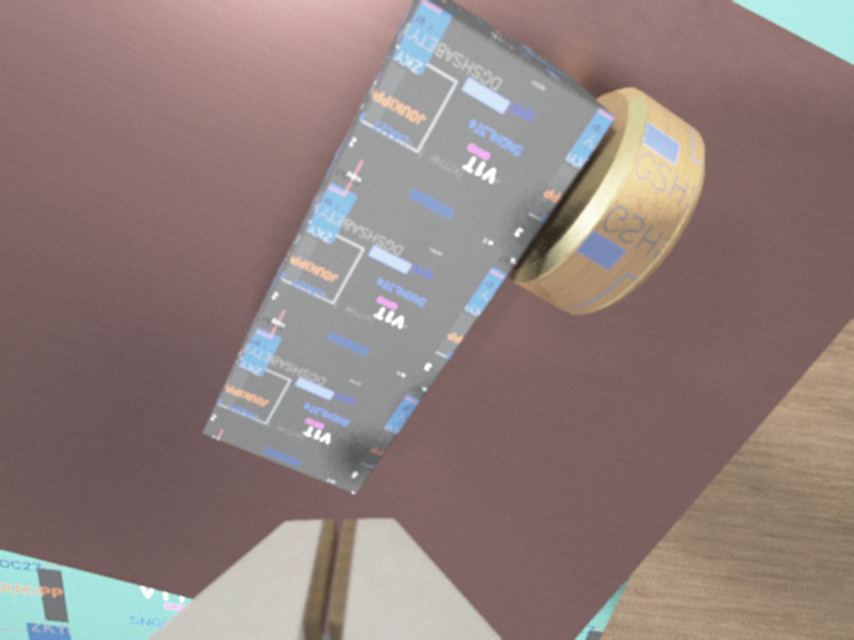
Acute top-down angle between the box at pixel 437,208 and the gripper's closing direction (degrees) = 61 deg
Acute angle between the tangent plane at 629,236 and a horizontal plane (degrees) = 4 deg
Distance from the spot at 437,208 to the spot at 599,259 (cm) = 5.9 centimetres
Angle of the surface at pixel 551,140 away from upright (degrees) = 90 deg
